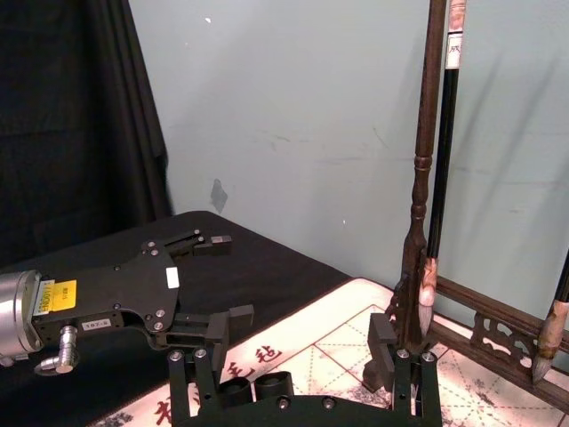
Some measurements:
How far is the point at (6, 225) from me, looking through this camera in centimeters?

76.7 cm or so.

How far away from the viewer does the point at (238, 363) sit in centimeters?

35.9 cm from the camera.

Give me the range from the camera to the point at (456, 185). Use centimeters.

36.9 cm, roughly.

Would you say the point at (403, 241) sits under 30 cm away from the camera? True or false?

False.

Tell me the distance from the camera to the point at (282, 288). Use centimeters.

About 47.2 cm.

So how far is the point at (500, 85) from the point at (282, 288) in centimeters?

About 33.6 cm.

